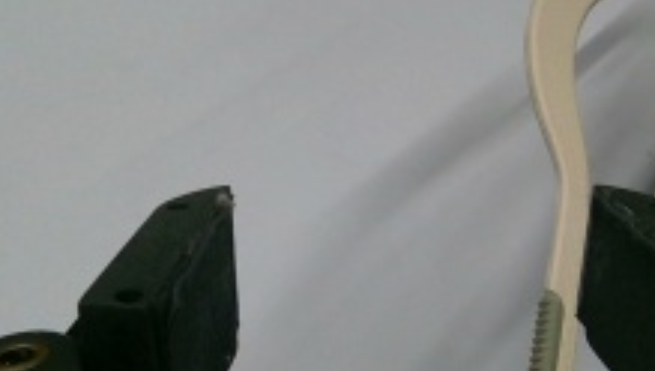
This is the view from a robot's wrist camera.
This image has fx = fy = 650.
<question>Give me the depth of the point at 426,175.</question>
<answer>Depth: 0.309 meters.</answer>
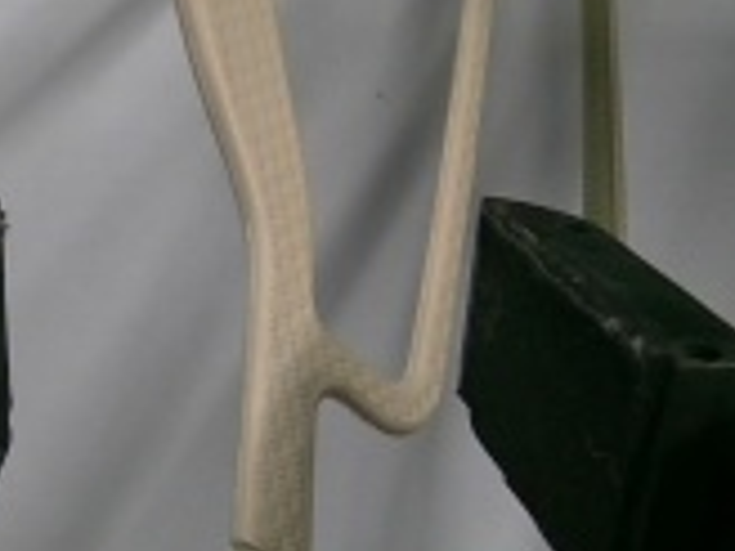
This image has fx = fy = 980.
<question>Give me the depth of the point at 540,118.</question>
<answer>Depth: 0.316 meters.</answer>
